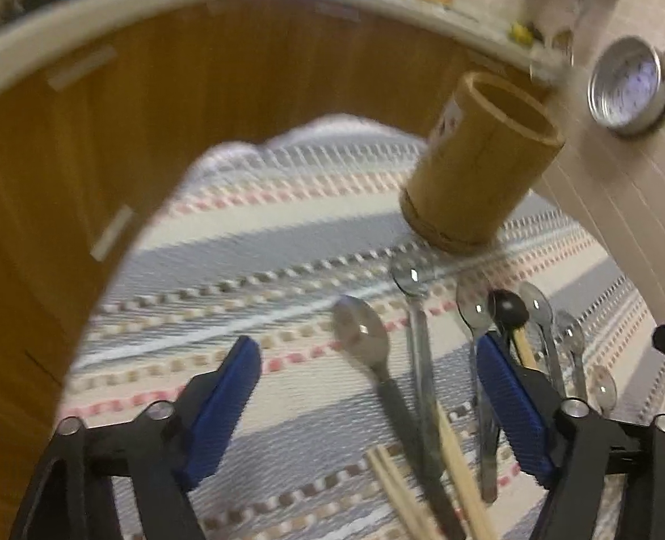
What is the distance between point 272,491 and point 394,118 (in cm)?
115.8

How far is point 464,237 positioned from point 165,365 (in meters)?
0.224

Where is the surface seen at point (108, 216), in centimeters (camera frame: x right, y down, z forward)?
(-42.8, -9.3, 55.8)

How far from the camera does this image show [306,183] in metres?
0.272

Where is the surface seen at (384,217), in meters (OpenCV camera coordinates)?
(0.041, -0.042, 0.273)

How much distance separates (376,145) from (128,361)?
292mm

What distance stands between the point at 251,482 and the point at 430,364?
0.125m

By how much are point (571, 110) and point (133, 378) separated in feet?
3.801

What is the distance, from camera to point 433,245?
269 millimetres

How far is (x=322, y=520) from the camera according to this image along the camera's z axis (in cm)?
13.4

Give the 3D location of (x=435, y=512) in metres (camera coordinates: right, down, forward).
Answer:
(0.049, 0.129, 0.145)

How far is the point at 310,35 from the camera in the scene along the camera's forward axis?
89.9 cm

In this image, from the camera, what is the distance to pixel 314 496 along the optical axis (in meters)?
0.142

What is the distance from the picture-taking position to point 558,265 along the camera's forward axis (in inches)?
12.02

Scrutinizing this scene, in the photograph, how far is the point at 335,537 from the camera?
0.130 meters

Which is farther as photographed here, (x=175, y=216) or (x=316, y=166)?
(x=316, y=166)

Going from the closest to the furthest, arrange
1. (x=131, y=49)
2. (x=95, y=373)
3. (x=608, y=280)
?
1. (x=95, y=373)
2. (x=608, y=280)
3. (x=131, y=49)

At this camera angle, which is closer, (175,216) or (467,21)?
(175,216)

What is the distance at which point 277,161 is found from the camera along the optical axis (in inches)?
10.96

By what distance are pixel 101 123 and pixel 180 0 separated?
29.0 cm

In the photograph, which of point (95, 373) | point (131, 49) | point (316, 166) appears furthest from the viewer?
point (131, 49)

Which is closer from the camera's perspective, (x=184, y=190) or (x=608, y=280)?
(x=184, y=190)

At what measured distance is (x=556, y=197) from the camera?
2.744 ft
